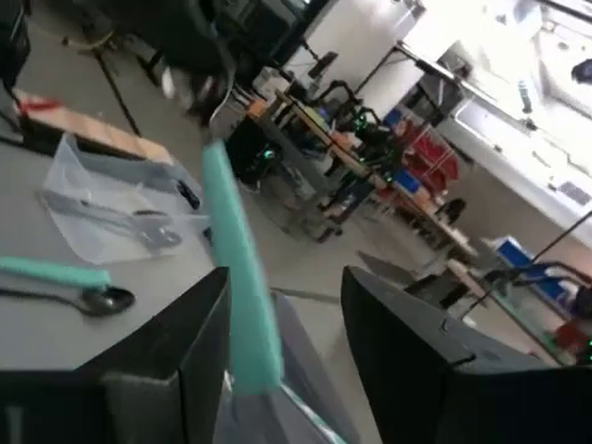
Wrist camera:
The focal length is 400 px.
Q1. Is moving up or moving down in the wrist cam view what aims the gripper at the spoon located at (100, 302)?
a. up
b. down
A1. b

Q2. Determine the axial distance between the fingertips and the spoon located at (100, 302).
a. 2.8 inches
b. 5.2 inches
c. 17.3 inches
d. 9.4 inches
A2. d

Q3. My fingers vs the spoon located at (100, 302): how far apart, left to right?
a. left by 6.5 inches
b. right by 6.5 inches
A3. a

